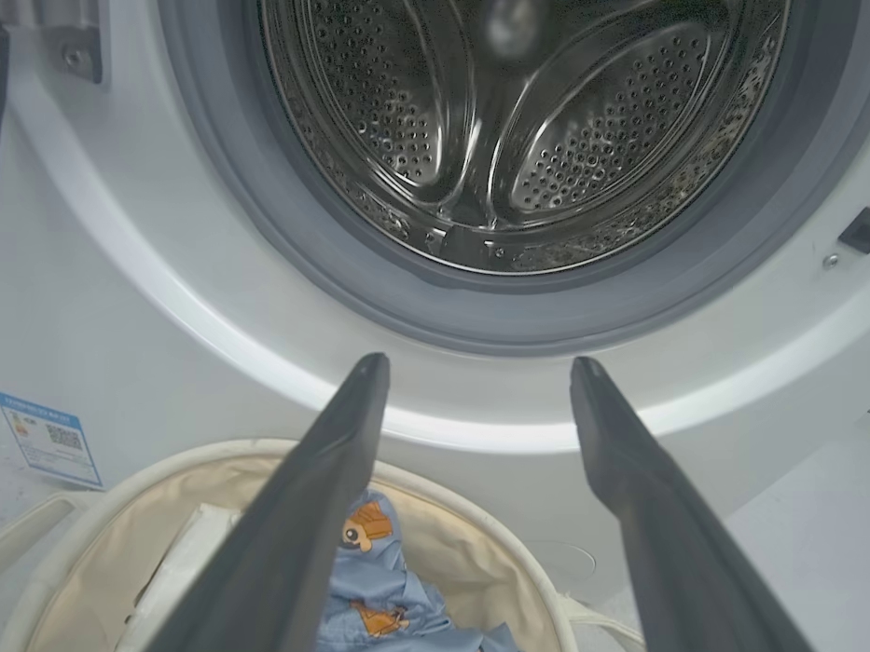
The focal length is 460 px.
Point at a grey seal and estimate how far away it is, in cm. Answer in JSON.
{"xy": [736, 272], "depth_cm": 25.1}
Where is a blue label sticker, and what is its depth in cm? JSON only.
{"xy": [47, 440], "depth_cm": 33.0}
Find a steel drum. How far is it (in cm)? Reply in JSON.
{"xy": [513, 133], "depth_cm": 49.4}
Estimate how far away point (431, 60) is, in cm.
46.4
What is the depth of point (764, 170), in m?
0.23
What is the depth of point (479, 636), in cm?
25.4
